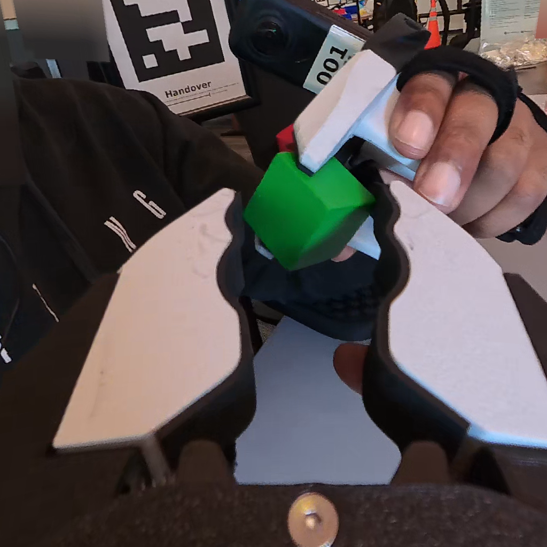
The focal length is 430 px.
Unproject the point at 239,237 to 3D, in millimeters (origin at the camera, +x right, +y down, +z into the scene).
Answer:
(-9, -11, 123)

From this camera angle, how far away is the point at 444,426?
0.066m

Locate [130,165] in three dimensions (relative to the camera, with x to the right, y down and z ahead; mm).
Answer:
(-130, -102, 400)

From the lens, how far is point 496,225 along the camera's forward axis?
184mm

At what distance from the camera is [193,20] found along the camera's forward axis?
678 mm

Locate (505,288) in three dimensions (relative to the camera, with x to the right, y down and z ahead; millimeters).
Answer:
(47, 3, 85)

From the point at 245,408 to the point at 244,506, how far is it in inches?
0.97

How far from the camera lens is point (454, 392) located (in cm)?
6.8

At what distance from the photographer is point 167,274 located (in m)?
0.095

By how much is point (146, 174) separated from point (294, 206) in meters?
0.317

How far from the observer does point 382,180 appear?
0.654 feet

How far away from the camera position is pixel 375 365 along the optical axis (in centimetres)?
7.7

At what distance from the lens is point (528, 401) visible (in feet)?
0.216

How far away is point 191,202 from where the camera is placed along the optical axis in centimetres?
42.6
